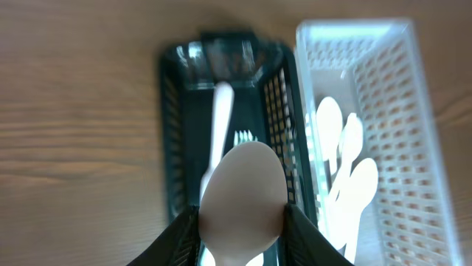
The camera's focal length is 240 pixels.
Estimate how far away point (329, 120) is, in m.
0.304
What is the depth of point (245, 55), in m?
0.243
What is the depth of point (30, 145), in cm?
25.6
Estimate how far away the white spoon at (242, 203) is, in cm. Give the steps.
Real size: about 3.1 cm
Opposite edges: (200, 203), (285, 203)
Size in the image = 285 - 200 = 85 px
Depth = focal length * real size / size in the image = 240 * 3.1 / 85 = 8.8 cm
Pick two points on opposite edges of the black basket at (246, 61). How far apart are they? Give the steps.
Real size: about 12.7 cm
Opposite edges: (163, 135), (304, 126)
Size in the image = sqrt((304 - 163)^2 + (135 - 126)^2) = 141 px
